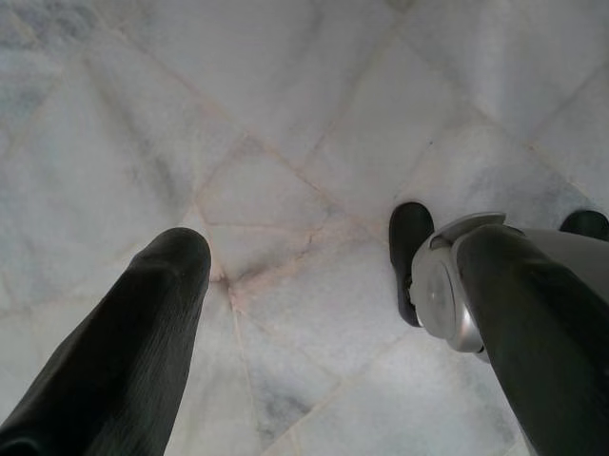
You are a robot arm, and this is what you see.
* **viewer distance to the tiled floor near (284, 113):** 58.5 cm
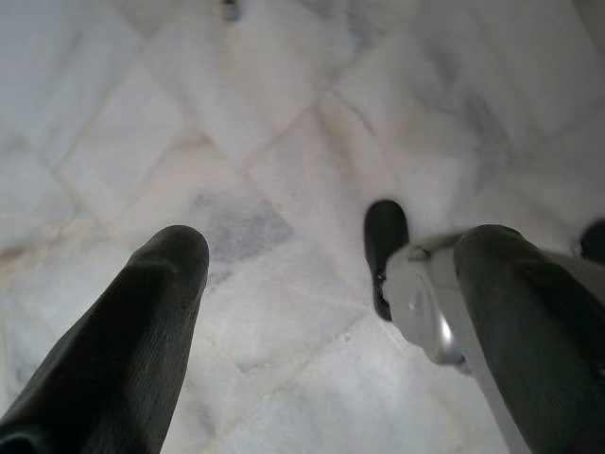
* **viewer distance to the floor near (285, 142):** 61.1 cm
